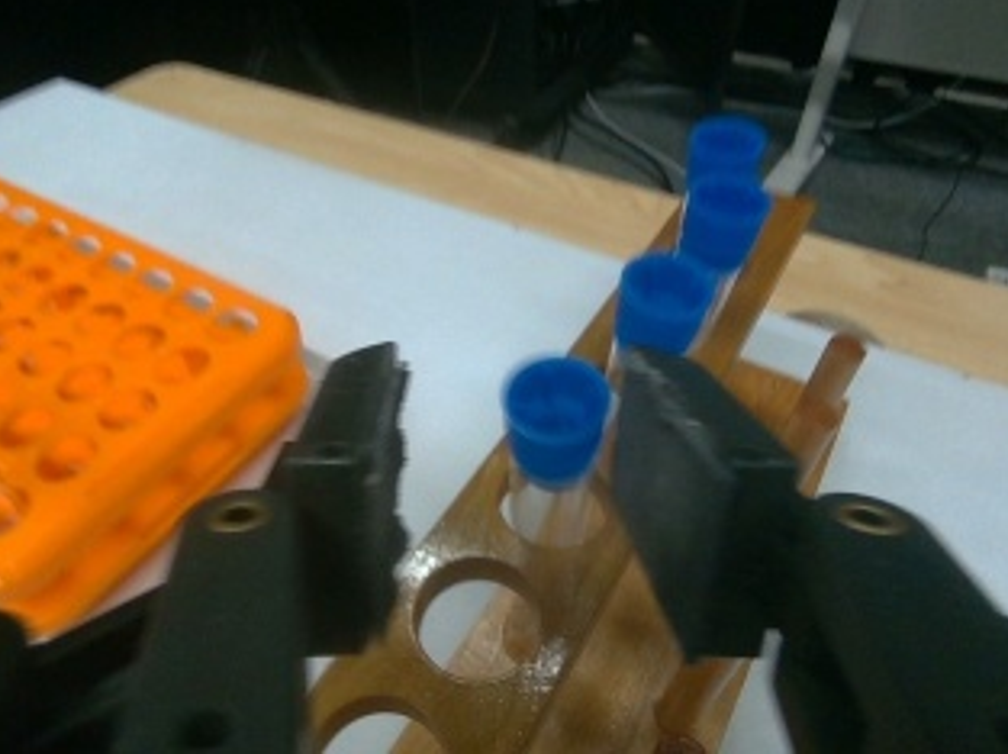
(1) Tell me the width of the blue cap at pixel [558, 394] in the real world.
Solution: 0.012 m
